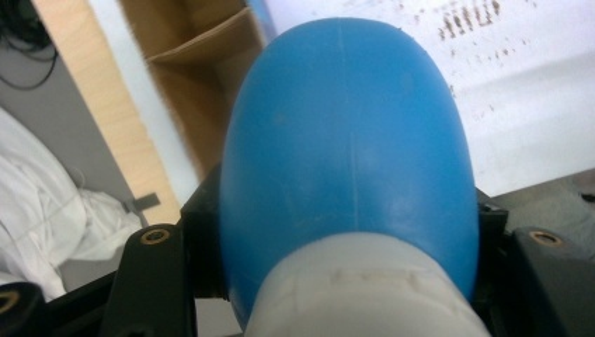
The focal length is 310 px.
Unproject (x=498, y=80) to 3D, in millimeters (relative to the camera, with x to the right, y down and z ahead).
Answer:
(255, -112, 384)

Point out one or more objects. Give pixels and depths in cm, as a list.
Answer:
- bottle (351, 141): 6.8 cm

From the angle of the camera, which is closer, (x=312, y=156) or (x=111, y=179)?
(x=312, y=156)

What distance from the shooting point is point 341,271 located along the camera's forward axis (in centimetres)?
5.4

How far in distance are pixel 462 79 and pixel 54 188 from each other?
1.403 metres

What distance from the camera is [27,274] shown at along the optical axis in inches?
48.94

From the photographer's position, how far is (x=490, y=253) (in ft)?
0.253

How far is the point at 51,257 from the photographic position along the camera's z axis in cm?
123.1

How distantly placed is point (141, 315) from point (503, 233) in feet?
0.272

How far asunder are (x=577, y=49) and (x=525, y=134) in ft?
0.362

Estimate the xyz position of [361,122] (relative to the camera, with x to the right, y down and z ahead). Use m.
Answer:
(0.014, -0.010, 0.069)

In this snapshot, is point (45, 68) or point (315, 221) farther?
point (45, 68)

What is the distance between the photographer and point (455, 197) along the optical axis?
0.232 feet

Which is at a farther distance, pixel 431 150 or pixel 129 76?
pixel 129 76

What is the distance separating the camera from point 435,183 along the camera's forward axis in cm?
6.9

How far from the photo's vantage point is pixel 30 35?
111.4 centimetres

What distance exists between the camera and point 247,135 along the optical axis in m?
0.075

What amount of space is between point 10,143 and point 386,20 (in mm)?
1453
